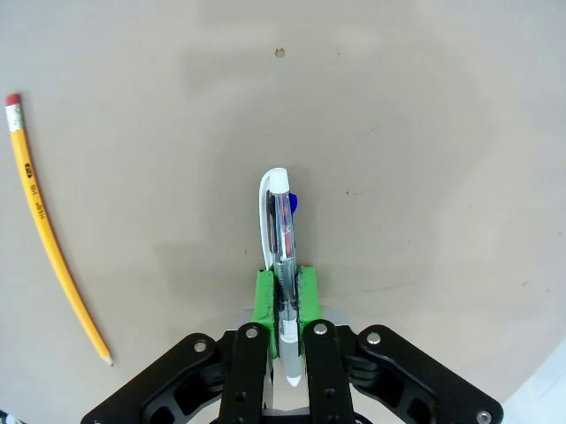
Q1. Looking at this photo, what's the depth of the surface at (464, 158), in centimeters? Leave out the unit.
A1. 12.3

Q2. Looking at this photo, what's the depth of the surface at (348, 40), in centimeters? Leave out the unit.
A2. 10.0

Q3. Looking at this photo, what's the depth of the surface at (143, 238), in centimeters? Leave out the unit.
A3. 13.8

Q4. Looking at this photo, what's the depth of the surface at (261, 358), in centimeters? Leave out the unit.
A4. 9.0

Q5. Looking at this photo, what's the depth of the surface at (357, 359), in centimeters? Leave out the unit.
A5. 9.4

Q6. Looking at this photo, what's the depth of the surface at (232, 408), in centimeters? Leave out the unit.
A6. 7.2

